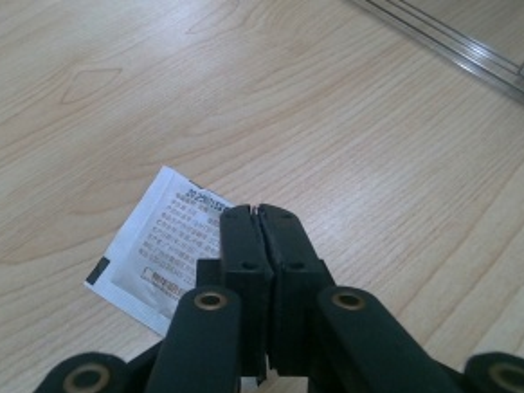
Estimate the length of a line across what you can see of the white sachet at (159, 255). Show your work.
Physical size ≈ 5.1 cm
Edge pixels: (123, 309), (204, 190)
Size in the image = sqrt((204 - 123)^2 + (309 - 190)^2) = 144 px
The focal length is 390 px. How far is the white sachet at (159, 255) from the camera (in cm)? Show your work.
Distance from the camera = focal length * physical size / size in the image = 390 * 5.1 / 144 = 13.8 cm
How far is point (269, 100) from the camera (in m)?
0.168
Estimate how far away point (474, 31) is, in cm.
18.5
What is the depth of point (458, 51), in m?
0.177
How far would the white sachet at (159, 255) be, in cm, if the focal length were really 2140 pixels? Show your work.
Distance from the camera = focal length * physical size / size in the image = 2140 * 5.1 / 144 = 75.8 cm
